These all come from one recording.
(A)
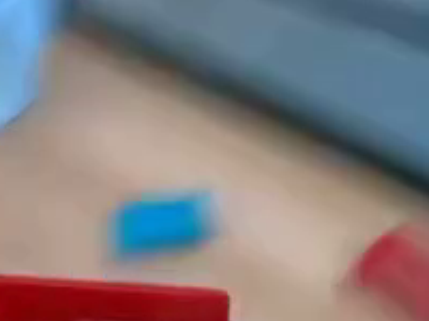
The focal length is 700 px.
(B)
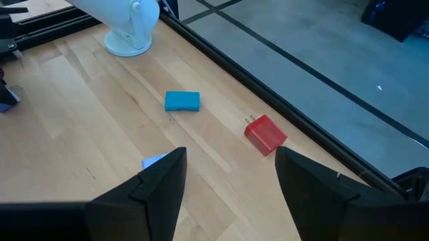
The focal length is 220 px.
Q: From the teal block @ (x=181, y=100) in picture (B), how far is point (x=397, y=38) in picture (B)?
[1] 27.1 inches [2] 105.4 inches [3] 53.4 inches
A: [2]
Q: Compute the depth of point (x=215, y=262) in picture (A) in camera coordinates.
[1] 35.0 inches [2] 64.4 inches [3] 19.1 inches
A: [3]
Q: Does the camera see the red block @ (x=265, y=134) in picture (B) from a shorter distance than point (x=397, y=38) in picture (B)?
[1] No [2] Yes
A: [2]
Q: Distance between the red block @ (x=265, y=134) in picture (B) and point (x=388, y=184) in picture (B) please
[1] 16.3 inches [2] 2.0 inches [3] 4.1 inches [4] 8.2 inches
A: [4]
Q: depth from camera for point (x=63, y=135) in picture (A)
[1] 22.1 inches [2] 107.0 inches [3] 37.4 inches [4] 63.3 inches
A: [1]
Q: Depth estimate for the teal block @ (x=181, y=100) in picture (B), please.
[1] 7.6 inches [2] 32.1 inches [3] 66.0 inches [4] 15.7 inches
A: [4]
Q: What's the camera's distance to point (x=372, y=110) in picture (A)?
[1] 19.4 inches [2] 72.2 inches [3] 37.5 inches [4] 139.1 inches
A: [2]
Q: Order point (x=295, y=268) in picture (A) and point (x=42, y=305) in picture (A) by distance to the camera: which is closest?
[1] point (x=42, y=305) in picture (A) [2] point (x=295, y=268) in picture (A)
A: [1]
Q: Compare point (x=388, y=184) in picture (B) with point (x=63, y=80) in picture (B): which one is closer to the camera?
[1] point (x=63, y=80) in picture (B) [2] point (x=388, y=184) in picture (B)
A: [2]
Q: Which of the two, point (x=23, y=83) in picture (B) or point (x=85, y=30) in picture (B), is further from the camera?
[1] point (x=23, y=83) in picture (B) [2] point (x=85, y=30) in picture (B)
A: [2]
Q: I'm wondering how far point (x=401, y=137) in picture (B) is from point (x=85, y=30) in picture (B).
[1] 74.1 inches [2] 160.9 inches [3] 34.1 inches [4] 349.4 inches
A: [1]
